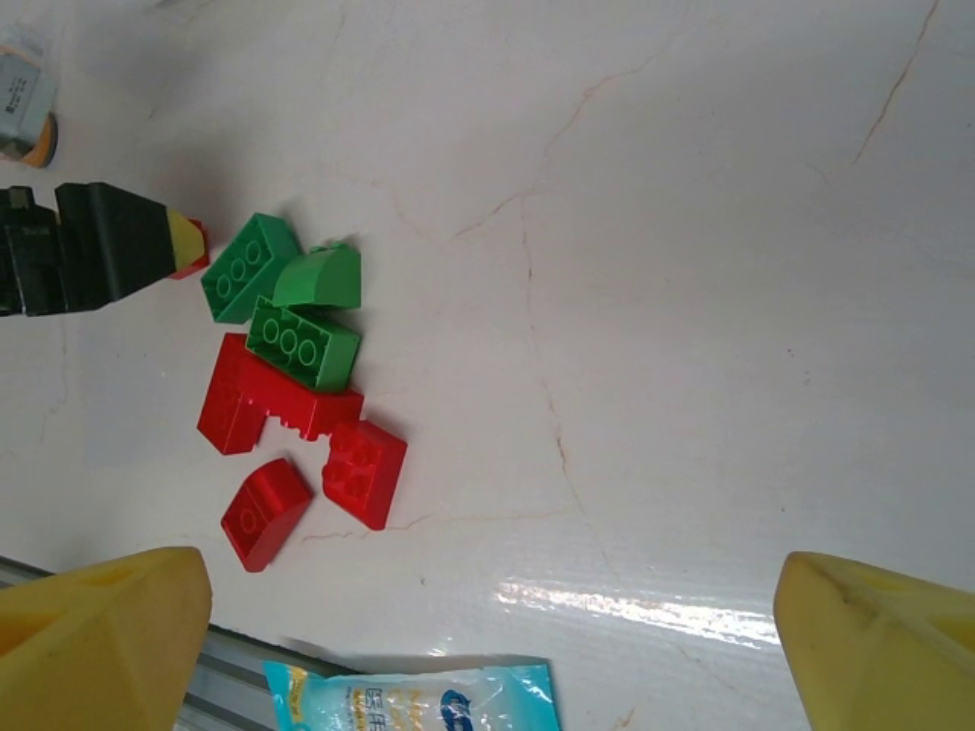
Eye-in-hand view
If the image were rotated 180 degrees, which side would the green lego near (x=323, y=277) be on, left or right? right
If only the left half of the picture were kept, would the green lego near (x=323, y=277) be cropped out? no
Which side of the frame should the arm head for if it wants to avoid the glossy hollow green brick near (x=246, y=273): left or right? right
